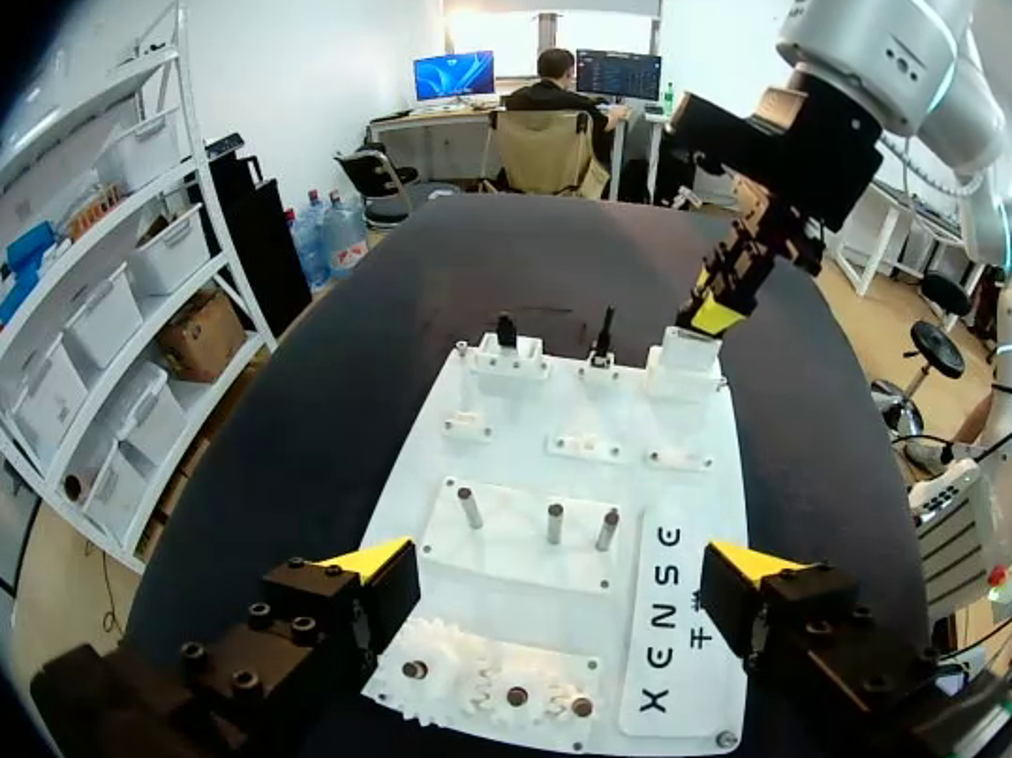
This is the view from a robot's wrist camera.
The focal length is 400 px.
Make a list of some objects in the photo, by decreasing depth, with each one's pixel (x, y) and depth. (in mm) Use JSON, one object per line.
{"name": "computer monitor", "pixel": [466, 74], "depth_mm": 2099}
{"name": "computer monitor", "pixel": [598, 72], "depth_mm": 1856}
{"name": "beige office chair", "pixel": [541, 152], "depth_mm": 1559}
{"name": "white plastic board", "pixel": [560, 513], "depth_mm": 213}
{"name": "white plastic gear", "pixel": [429, 700], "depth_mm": 159}

